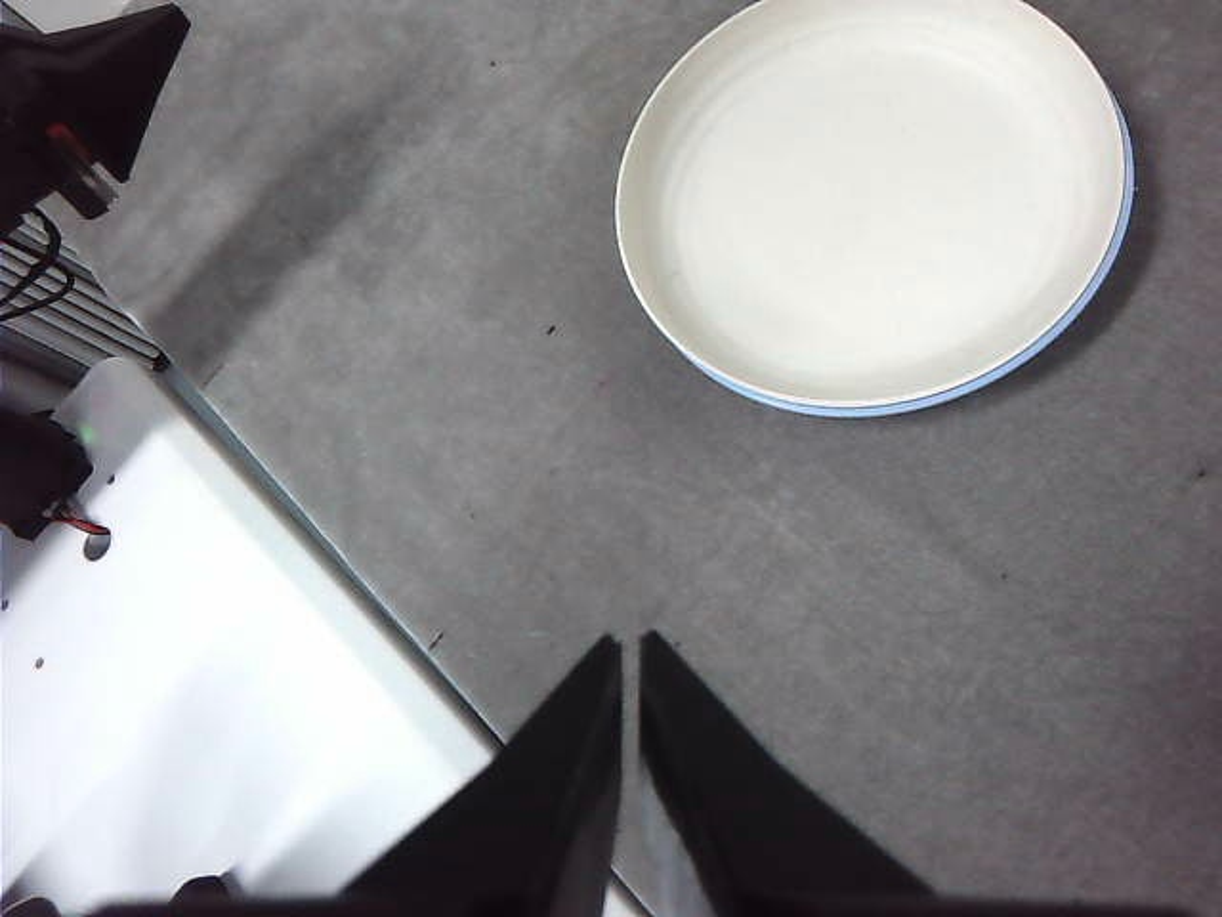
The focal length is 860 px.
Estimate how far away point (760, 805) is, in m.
0.08
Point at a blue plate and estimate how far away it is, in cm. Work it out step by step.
Location: (1121, 182)
Endpoints: (615, 209), (1131, 209)
Apparent size = 1131 - 615 = 516 px
True size ≈ 20.6 cm
Depth = focal length × true size / apparent size = 860 × 20.6 / 516 = 34.3 cm
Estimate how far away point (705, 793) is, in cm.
8.0
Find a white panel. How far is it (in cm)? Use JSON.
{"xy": [210, 707], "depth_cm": 41.7}
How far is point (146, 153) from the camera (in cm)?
57.6
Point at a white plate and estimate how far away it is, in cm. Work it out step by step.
Location: (875, 191)
Endpoints: (615, 209), (1131, 209)
Apparent size = 1131 - 615 = 516 px
True size ≈ 20.6 cm
Depth = focal length × true size / apparent size = 860 × 20.6 / 516 = 34.3 cm
